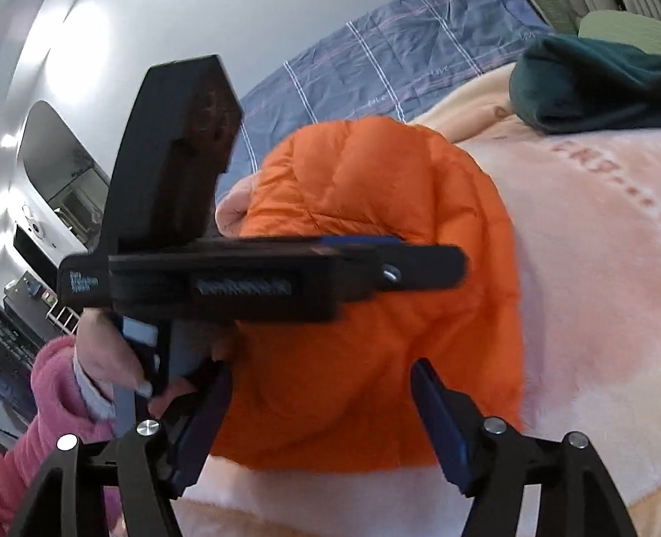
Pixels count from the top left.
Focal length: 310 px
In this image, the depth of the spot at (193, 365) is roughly 13.0 cm.
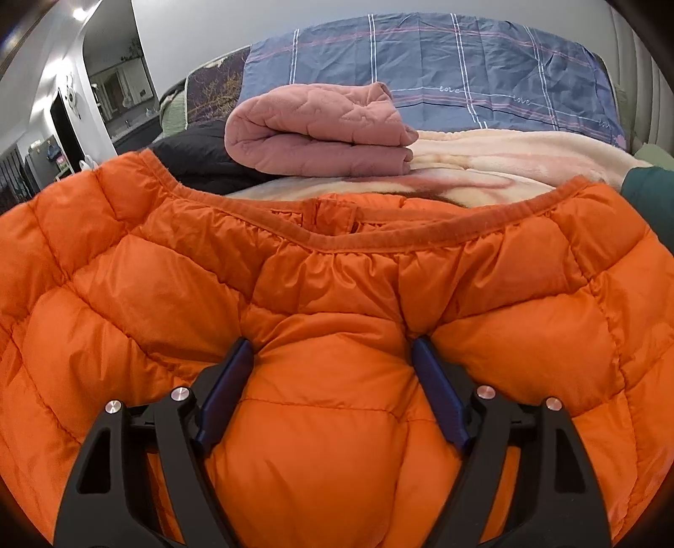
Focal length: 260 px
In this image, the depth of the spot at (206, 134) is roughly 31.1 cm.
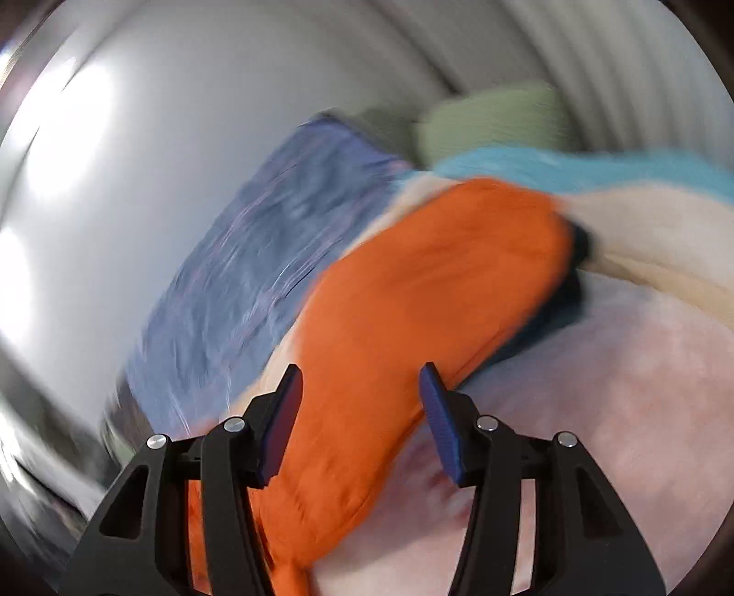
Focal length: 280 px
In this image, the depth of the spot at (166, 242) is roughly 100.2 cm.
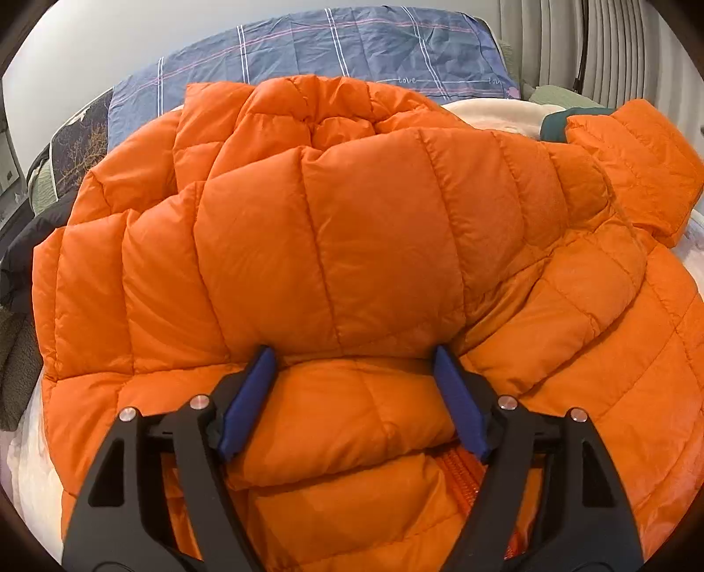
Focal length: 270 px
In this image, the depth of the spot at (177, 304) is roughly 10.1 cm.
